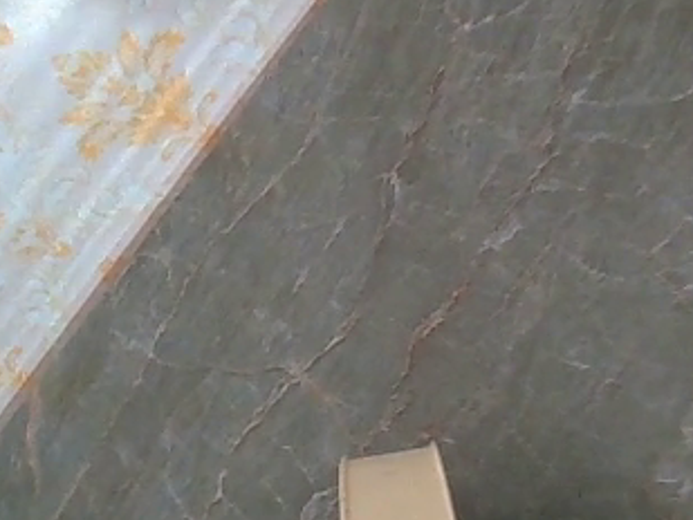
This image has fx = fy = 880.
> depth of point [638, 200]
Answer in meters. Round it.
0.22 meters from the camera.
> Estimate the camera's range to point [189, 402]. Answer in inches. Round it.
Maybe 13 inches.
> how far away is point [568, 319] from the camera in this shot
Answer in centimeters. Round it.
Roughly 22 centimeters.
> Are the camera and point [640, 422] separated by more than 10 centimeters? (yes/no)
Yes
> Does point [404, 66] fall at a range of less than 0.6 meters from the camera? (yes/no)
Yes
